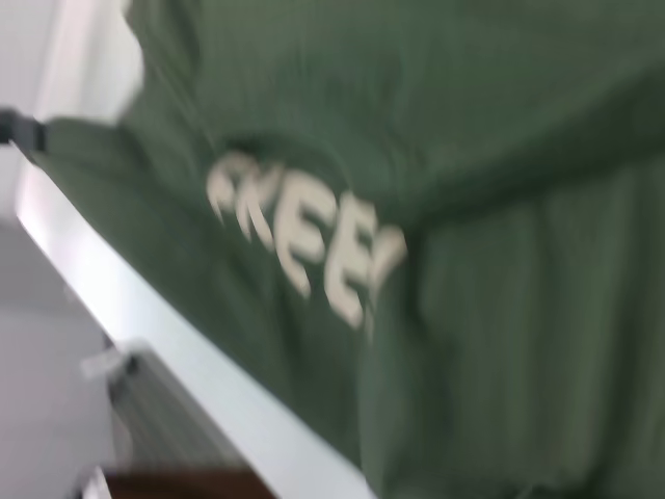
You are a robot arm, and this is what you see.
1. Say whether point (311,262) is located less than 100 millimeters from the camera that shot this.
No.
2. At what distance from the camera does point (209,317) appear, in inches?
17.1 inches.
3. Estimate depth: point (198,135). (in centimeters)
47.5 centimeters.
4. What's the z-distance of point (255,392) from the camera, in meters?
0.387 meters.
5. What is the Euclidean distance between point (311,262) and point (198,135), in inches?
6.7 inches.
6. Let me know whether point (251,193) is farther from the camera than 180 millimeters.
Yes.
